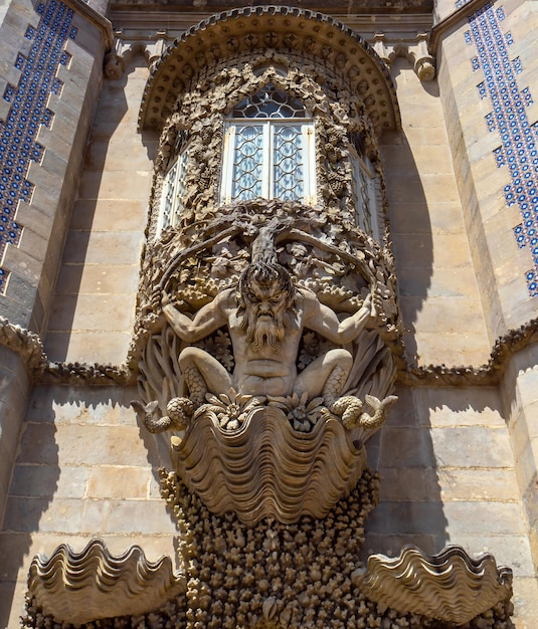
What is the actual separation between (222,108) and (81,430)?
4.12 m

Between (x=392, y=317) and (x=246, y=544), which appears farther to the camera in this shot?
(x=392, y=317)

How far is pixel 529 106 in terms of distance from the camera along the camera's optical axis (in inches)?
371

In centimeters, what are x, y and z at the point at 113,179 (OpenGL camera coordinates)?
(-199, 173, -1013)

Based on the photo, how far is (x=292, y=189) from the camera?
850cm

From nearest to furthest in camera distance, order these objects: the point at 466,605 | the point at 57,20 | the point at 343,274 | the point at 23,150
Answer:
the point at 466,605 < the point at 343,274 < the point at 23,150 < the point at 57,20

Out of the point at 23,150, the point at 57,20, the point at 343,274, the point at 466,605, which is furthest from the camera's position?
the point at 57,20

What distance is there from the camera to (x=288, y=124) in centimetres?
923

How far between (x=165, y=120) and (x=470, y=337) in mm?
4877

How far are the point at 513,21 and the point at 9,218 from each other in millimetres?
7022

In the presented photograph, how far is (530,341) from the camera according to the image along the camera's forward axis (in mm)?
7418

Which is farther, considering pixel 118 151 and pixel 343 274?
pixel 118 151

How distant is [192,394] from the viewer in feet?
22.5

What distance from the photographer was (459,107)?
10.2 metres

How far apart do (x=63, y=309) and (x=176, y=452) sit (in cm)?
263

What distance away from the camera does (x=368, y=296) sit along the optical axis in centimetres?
754

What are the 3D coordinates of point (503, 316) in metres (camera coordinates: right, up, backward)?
(2.32, -0.01, -7.84)

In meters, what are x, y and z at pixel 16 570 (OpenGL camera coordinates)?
(-2.15, -2.18, -6.74)

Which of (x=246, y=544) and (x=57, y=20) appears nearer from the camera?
(x=246, y=544)

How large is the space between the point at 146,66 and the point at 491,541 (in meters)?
8.43

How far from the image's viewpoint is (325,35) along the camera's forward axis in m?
10.1

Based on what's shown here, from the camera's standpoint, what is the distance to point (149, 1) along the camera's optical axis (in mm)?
12562

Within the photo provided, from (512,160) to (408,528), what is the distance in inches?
177
